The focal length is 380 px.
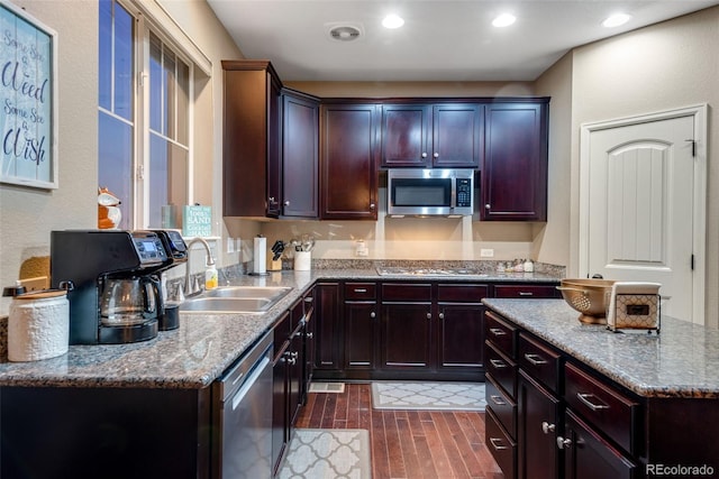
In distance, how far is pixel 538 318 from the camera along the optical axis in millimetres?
1665

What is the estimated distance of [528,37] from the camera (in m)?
2.97

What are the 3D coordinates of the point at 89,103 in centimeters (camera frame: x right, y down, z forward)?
(-102, -51, 142)

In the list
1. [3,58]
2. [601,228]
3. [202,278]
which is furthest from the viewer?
[601,228]

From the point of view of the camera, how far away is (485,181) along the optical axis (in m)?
3.57

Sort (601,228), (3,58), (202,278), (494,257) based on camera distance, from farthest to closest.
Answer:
(494,257) > (601,228) > (202,278) > (3,58)

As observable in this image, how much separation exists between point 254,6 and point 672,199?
10.6 ft

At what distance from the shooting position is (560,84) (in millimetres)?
3361

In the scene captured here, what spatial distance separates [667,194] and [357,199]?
7.88 ft

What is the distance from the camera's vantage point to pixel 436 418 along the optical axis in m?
2.64

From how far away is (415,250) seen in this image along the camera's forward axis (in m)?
3.89

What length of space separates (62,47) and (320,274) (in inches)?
93.1

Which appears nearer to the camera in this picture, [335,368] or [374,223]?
[335,368]

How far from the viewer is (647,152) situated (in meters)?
2.82

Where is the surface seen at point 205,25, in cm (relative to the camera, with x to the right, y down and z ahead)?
(-103, -143, 251)

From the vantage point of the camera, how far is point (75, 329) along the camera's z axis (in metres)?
1.19

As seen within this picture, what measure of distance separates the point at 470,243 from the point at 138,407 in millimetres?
3402

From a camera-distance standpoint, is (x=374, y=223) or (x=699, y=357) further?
(x=374, y=223)

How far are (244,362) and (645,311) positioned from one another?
1.45 meters

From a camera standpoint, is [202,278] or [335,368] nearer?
[202,278]

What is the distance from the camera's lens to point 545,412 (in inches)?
55.4

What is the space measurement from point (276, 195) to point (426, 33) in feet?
5.66

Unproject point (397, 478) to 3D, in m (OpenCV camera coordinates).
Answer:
(0.20, 1.25, 1.98)
